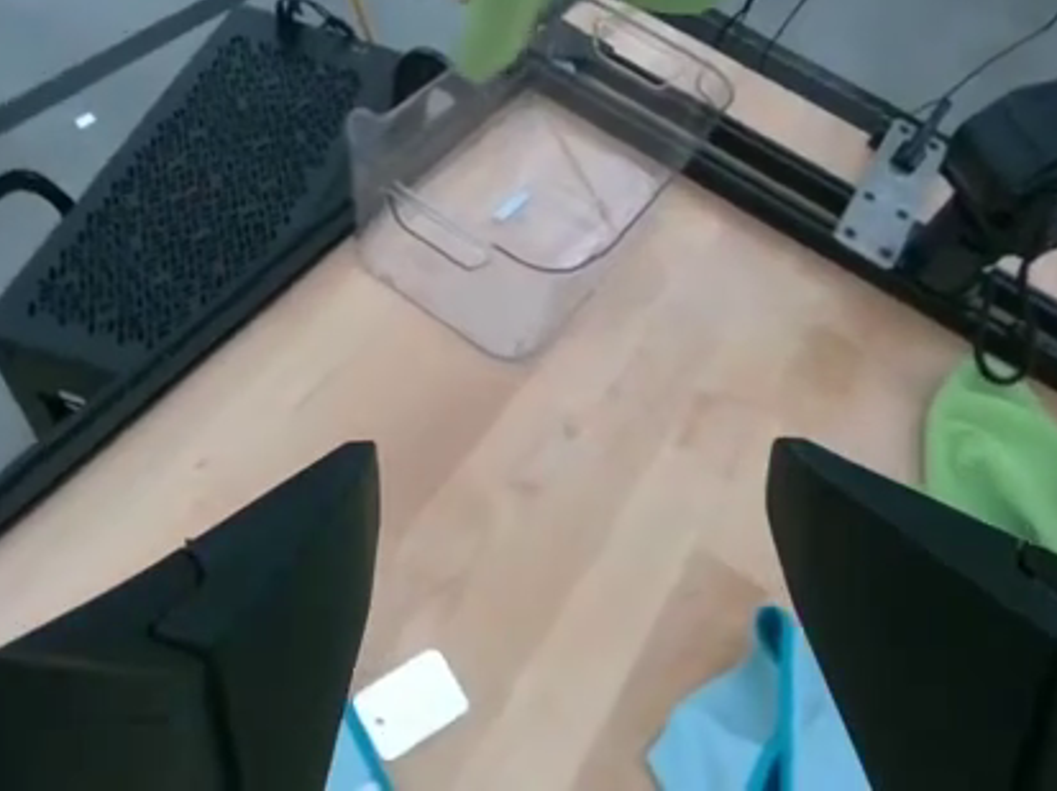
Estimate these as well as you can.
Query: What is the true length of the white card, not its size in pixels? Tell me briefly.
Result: Approximately 4.9 centimetres.
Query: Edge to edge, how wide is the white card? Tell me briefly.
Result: Just about 3.4 centimetres.
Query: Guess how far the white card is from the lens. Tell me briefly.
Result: 40.7 centimetres or so.
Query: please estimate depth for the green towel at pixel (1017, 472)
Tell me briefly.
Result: It's 52.8 centimetres away.
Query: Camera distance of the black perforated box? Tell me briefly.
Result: That's 88.0 centimetres.
